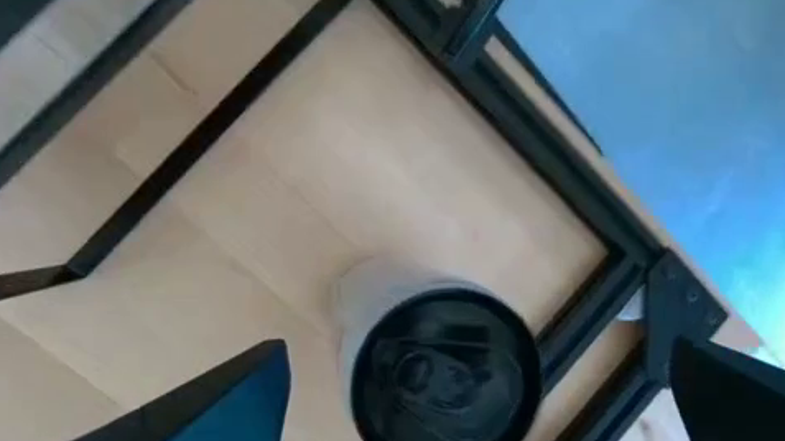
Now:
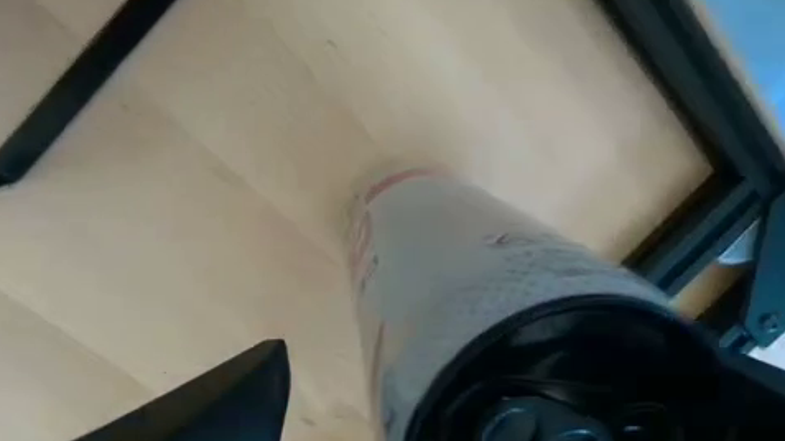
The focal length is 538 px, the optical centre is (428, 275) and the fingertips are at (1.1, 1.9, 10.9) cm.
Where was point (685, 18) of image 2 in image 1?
[557, 137]
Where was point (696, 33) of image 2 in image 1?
[568, 148]
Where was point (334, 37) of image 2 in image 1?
[314, 168]
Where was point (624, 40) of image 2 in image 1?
[523, 159]
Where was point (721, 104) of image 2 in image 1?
[599, 200]
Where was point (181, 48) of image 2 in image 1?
[210, 180]
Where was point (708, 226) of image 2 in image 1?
[604, 291]
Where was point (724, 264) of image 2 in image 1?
[623, 321]
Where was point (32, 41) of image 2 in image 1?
[104, 186]
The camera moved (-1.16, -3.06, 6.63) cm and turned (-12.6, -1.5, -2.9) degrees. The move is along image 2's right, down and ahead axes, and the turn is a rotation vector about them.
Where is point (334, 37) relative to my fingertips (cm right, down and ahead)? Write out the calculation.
In image 1: (314, 168)
Lens distortion: small
With the camera's turn undone = (314, 168) rotated by (12.6, 1.5, 2.9) degrees = (330, 32)
Parallax in y = 32 - 37 = -5 px, too small to triangulate
Estimated depth ≈ 19.6 cm
Right of the camera = (x - centre x) * depth / focal length = (334 - 428) * 19.6 / 538 = -3.4 cm
Down from the camera = (y - centre y) * depth / focal length = (37 - 275) * 19.6 / 538 = -8.7 cm
From the fingertips = (right, down, depth) - fingertips = (-3.4, -8.7, 19.6) - (1.1, 1.9, 10.9) = (-4.5, -10.6, 8.7) cm
Between the fingers? no
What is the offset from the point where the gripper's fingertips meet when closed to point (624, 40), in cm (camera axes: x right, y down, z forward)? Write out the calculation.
In image 1: (523, 159)
Lens distortion: small
With the camera's turn undone = (523, 159) rotated by (12.6, 1.5, 2.9) degrees = (555, 32)
Parallax in x = 555 - 624 = -69 px
Pixels from centre = 555 - 428 = 127 px
Depth = (focal length * move right - pixels from centre * move ahead) / parallax = (538 * (-1.16) - 127 * 6.63) / (-69) = (-624.08 - 842.01) / (-69) = -1466.09 / (-69) = 21.2 cm
Right of the camera ≈ 7.9 cm
Down from the camera ≈ -9.4 cm
From the fingertips = (right, down, depth) - fingertips = (7.9, -9.4, 21.2) - (1.1, 1.9, 10.9) = (6.8, -11.3, 10.3) cm
Between the fingers? no
